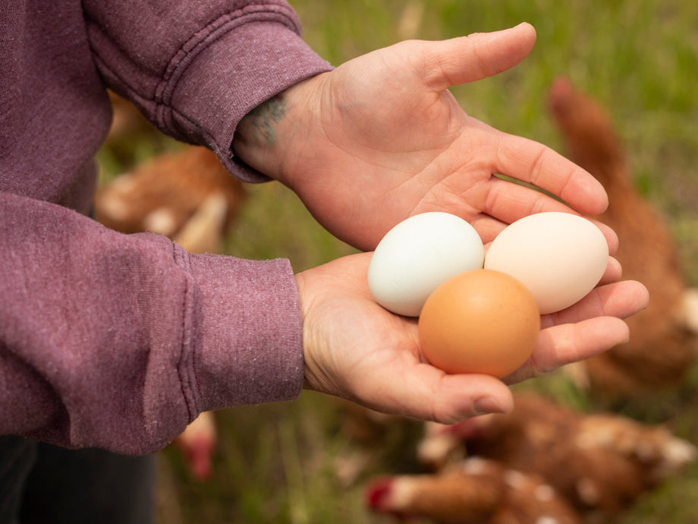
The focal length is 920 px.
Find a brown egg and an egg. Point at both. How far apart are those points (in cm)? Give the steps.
Brown egg: at (479, 323), depth ≈ 43.6 cm
Egg: at (551, 258), depth ≈ 47.6 cm
Gap across the image ≈ 5.1 cm
Depth gap = 47.6 - 43.6 = 4.0 cm
Total distance = √(gap across the image² + depth gap²) = √(5.1² + 4.0²) = 6.5 cm
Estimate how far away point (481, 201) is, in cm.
51.5
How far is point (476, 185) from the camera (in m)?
0.509
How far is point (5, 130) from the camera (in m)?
0.396
